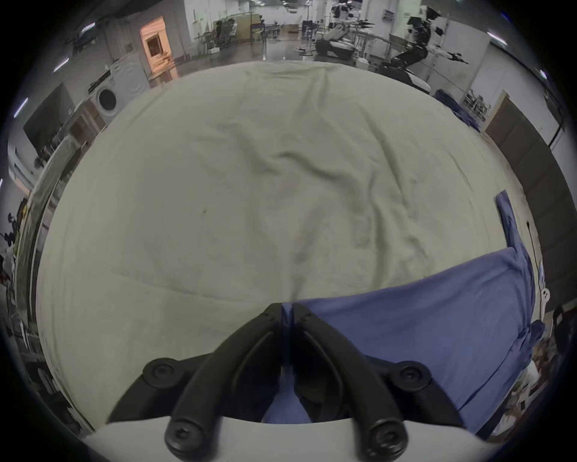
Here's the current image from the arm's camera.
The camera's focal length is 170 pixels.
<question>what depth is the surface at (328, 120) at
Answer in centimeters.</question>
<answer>about 21.8 centimeters</answer>
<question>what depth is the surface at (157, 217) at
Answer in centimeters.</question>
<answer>about 14.9 centimeters</answer>
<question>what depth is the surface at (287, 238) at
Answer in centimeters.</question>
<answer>about 14.2 centimeters</answer>
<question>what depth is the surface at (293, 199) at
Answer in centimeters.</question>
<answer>about 15.7 centimeters</answer>
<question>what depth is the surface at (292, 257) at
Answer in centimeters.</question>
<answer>about 13.5 centimeters</answer>
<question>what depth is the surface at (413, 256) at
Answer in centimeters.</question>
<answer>about 13.7 centimeters</answer>
